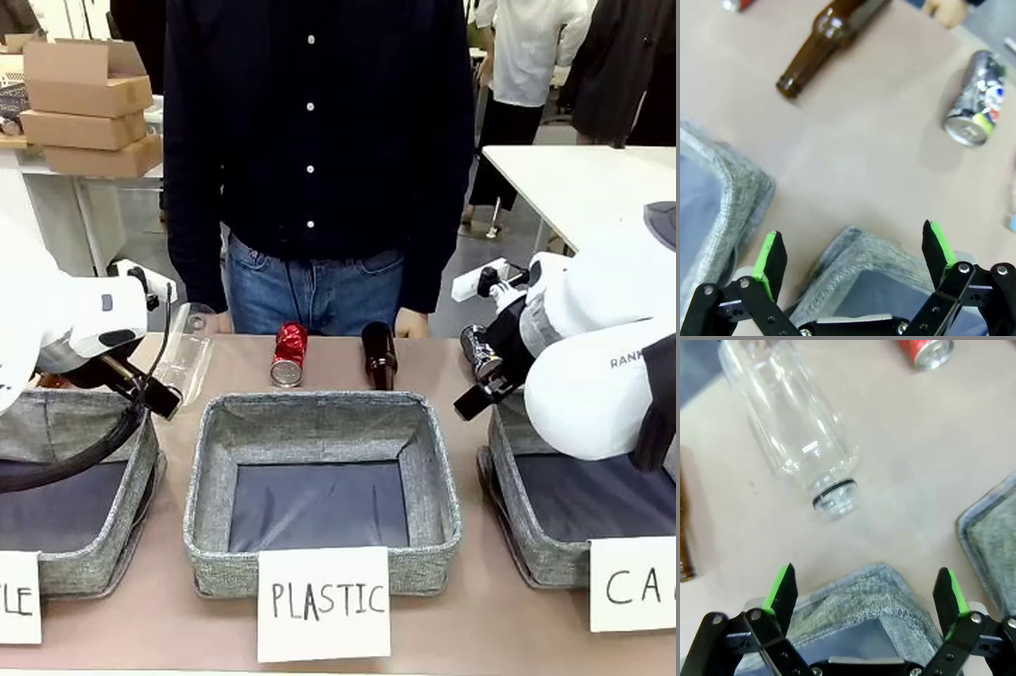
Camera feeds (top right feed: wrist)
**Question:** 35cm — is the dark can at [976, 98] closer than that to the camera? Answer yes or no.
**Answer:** Yes

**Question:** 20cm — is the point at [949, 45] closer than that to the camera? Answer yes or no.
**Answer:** No

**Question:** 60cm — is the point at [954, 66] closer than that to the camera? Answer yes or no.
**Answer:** Yes

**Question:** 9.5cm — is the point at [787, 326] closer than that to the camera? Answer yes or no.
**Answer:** Yes

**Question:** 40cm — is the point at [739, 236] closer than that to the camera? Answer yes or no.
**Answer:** Yes

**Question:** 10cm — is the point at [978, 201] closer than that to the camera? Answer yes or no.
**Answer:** No

